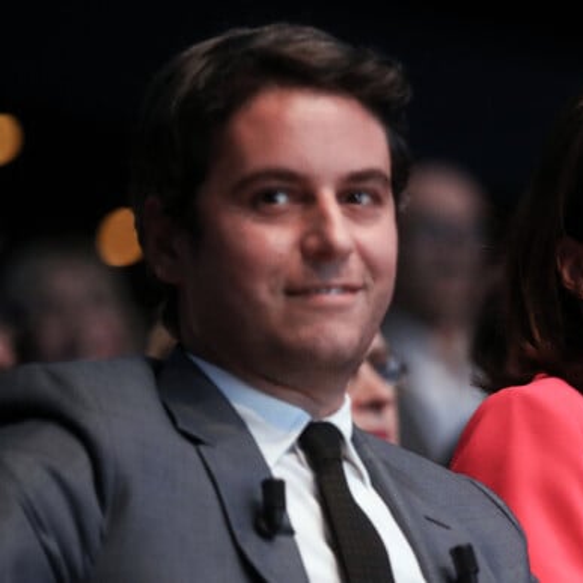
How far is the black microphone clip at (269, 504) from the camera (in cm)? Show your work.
Edges: (269, 477), (272, 539)
Physical span ~ 7.7 cm
Span in pixels = sqrt((272 - 269)**2 + (539 - 477)**2) = 62 px
Focal length ~ 2920 px
Depth = focal length * physical span / span in pixels = 2920 * 7.7 / 62 = 362.6 cm
